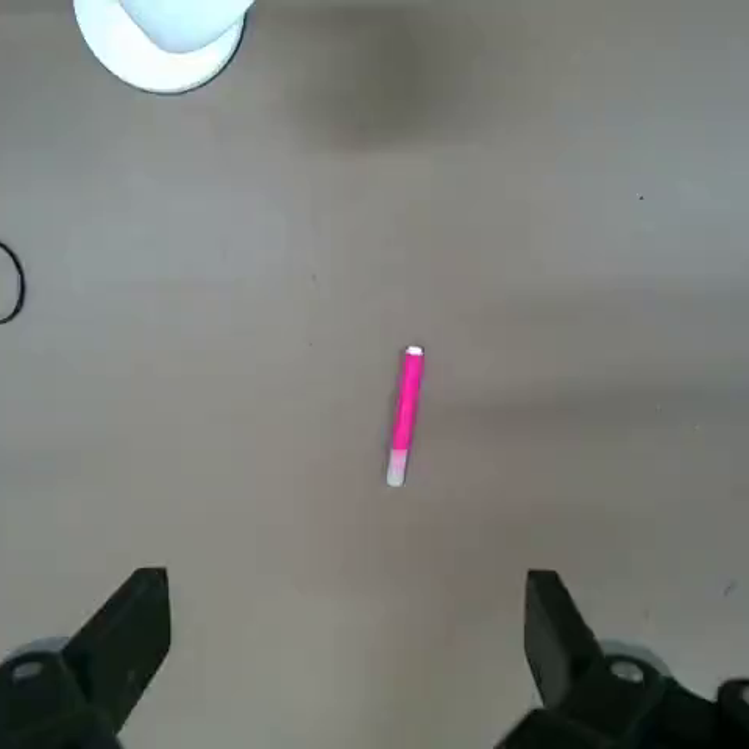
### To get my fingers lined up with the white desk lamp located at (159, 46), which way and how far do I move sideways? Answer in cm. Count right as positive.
-10.0

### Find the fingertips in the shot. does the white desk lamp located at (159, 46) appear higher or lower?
higher

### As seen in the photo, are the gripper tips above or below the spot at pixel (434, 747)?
above

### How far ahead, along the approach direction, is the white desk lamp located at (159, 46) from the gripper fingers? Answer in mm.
150

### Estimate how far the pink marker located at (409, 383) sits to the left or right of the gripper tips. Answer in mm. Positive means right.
25

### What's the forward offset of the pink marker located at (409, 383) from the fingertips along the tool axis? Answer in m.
0.400

